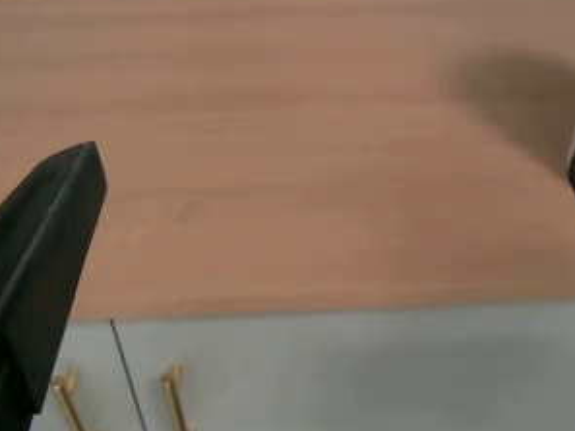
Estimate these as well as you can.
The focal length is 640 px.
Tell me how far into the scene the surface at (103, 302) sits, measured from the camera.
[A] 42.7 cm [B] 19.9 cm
[A] 42.7 cm

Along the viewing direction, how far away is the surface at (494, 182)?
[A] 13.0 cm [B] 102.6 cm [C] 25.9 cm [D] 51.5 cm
[D] 51.5 cm

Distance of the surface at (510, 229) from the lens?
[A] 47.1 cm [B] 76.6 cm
[A] 47.1 cm

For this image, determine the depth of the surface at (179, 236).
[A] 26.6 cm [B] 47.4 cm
[B] 47.4 cm

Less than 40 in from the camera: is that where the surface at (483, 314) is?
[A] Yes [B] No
[A] Yes

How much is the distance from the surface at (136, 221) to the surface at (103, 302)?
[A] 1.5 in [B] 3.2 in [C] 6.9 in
[B] 3.2 in

